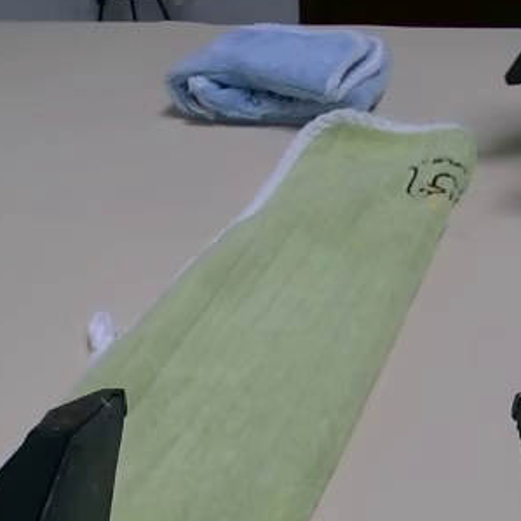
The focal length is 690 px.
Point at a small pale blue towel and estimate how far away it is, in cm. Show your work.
Position in the image: (267, 74)
Edges: (169, 74), (387, 74)
Size in the image = 387 - 169 = 218 px
Real size ≈ 17.4 cm
Distance from the camera = focal length · real size / size in the image = 690 · 17.4 / 218 = 55.1 cm
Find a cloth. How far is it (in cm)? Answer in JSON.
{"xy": [251, 365], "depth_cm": 30.4}
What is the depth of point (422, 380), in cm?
29.5
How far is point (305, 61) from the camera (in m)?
0.524
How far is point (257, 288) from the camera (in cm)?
35.7
